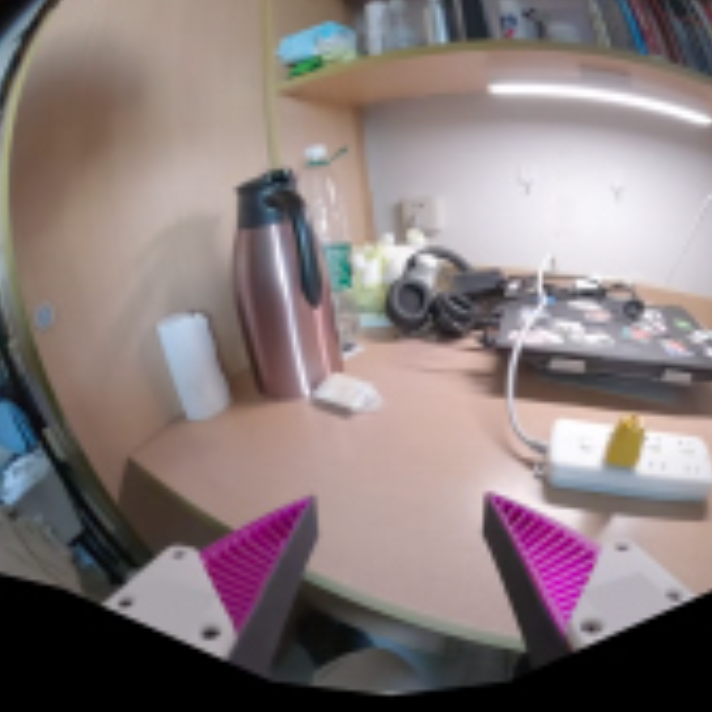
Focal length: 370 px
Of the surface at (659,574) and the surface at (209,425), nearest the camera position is the surface at (659,574).
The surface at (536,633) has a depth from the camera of 7cm.
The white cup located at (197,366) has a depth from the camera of 44cm.
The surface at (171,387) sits 46cm from the camera.
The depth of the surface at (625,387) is 39cm.
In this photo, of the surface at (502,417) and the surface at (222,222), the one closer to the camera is the surface at (502,417).
